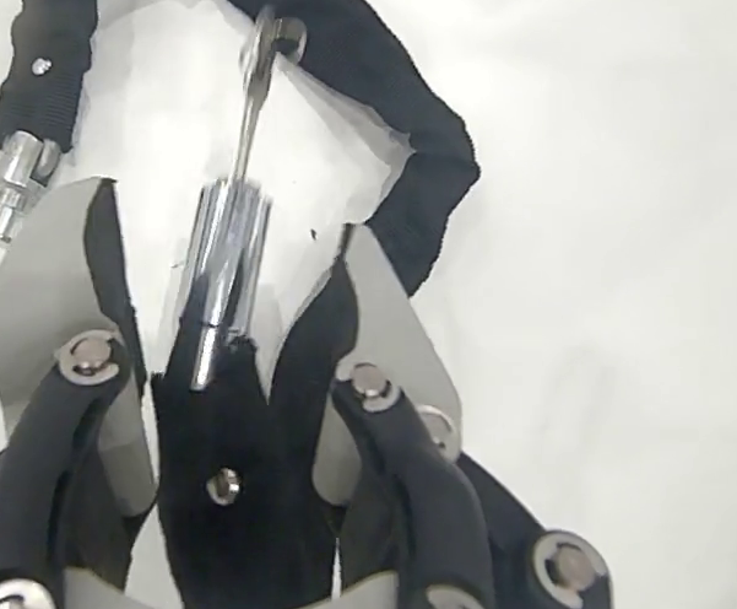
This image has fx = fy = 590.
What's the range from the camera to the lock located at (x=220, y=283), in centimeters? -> 11.3 centimeters
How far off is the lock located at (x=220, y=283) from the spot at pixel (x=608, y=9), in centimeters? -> 23.3 centimeters
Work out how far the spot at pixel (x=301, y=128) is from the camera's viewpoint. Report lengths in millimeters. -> 205 millimeters
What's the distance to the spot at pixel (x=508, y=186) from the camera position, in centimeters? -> 22.9 centimeters
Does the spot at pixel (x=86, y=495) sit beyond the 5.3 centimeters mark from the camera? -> yes
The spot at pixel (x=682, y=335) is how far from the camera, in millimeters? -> 242 millimeters
